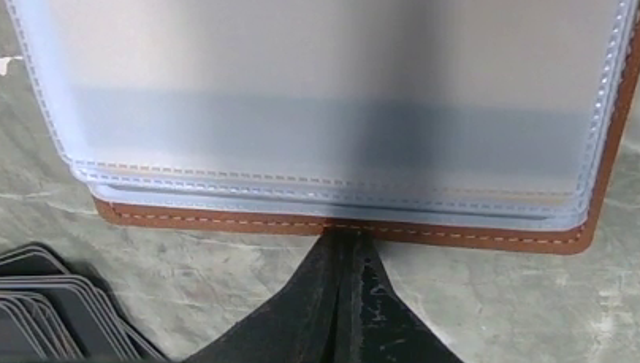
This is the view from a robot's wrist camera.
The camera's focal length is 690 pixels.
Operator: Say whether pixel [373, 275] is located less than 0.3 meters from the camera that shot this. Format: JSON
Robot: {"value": true}
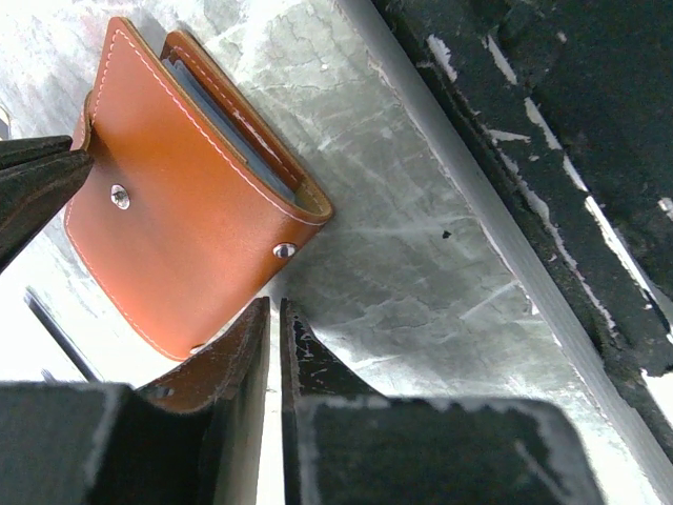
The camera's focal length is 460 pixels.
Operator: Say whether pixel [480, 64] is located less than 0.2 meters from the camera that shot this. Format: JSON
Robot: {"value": true}
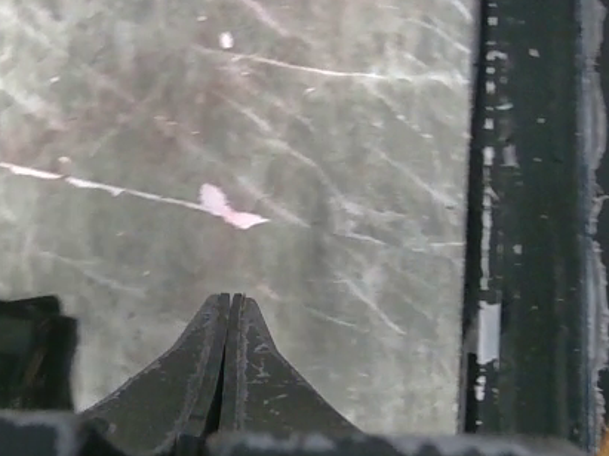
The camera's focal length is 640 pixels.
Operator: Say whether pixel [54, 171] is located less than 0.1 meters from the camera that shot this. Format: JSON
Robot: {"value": false}
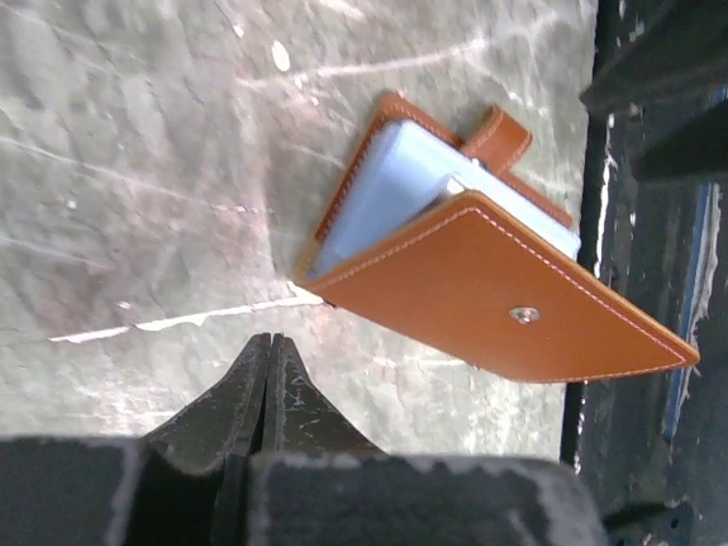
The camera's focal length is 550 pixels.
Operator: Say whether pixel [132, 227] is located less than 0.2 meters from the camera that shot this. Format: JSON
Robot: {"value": true}
